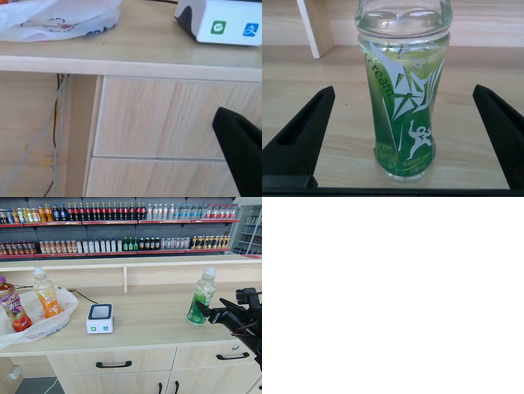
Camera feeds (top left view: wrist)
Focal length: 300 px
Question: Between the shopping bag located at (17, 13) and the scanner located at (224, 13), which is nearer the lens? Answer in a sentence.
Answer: The shopping bag sits closer.

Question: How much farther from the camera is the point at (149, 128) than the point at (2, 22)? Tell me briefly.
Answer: Estimated 5.4 in.

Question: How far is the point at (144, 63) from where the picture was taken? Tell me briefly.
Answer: Looks like 14.4 in.

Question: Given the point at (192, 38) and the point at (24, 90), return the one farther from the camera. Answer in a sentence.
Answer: The point at (24, 90) is the farther one.

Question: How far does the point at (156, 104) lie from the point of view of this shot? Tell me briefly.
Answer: Maybe 16.0 in.

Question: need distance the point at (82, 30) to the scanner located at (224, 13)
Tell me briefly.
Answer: Approximately 7.4 in.

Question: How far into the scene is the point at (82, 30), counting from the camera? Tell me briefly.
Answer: 15.4 in.

